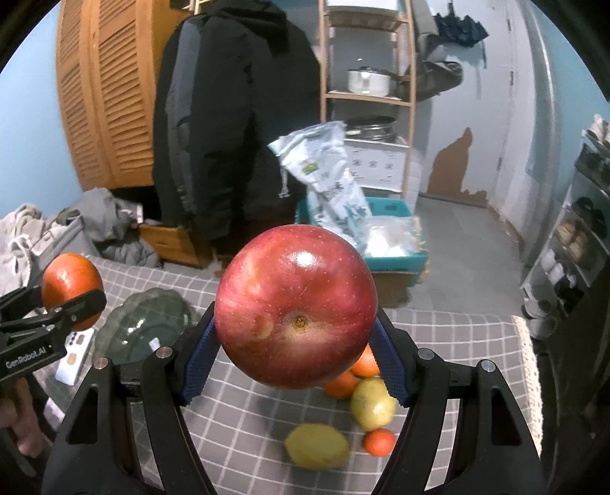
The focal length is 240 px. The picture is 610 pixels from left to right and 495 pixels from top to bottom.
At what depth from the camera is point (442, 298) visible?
83.8 centimetres

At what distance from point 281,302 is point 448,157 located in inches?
68.47

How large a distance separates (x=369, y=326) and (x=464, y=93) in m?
1.719

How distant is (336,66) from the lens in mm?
770

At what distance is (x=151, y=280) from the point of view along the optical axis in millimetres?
470

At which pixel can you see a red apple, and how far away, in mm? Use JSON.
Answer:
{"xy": [295, 304], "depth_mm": 80}

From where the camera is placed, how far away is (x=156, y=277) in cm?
47.5

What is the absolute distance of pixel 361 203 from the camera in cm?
67.5

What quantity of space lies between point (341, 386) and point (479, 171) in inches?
70.26

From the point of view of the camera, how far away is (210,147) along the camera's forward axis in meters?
0.523

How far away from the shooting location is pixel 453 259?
1016 millimetres

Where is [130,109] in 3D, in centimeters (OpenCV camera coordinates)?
(-58.2, -48.8, 57.5)

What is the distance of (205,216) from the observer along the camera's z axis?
2.078ft

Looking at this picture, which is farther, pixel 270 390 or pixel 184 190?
pixel 184 190

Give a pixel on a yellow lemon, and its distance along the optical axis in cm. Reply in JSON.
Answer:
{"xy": [316, 446], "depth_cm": 19.7}

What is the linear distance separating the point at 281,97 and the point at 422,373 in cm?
66.5

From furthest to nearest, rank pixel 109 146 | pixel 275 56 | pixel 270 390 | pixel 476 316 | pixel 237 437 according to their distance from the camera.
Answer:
pixel 109 146
pixel 275 56
pixel 476 316
pixel 270 390
pixel 237 437

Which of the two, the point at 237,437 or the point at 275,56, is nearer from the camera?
the point at 237,437

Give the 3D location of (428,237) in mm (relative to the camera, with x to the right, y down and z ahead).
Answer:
(746, -50, 1165)
